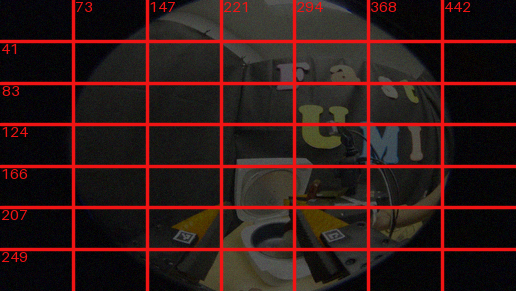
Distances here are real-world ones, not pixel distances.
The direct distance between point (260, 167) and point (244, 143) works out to 721 millimeters.
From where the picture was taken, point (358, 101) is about 662 millimeters away.
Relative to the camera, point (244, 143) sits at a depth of 1020 millimeters.
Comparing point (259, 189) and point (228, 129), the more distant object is point (228, 129).
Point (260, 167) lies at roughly 317 millimeters from the camera.
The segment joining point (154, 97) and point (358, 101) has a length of 1274 millimeters.
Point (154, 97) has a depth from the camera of 447 millimeters.
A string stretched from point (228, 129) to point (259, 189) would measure 721 millimeters.
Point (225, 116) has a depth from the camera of 924 millimeters.
